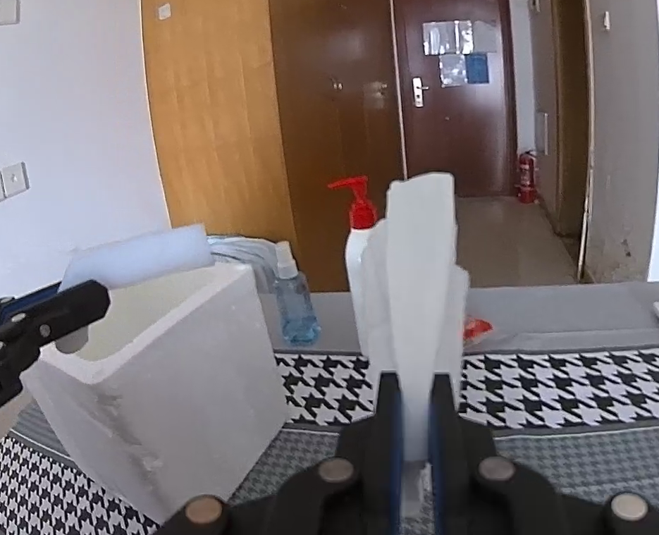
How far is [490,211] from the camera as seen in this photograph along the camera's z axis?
132.36 inches

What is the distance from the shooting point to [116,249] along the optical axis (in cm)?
19.4

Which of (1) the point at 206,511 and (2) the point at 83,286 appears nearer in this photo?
(1) the point at 206,511

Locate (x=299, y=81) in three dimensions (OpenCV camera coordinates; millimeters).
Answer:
(-144, -737, 1618)

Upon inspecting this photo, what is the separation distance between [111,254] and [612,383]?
1.435 feet

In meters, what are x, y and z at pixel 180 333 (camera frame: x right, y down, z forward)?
(-0.105, 0.044, 0.285)

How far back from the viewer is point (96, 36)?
4.155 feet

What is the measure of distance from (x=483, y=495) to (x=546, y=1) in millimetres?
3206

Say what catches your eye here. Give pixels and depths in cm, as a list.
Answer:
- folded white tissue wad (413, 275): 14.0 cm

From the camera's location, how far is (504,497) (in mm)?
67

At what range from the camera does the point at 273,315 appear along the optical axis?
627 millimetres

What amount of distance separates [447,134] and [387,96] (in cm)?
73.8

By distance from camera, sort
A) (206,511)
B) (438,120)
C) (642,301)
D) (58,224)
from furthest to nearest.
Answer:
(438,120) > (58,224) > (642,301) > (206,511)

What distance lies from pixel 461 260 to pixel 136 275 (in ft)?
8.267

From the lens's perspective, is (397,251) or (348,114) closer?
(397,251)

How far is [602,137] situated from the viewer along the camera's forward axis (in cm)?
158.2

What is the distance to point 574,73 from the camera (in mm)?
2163

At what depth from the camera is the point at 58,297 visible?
167 millimetres
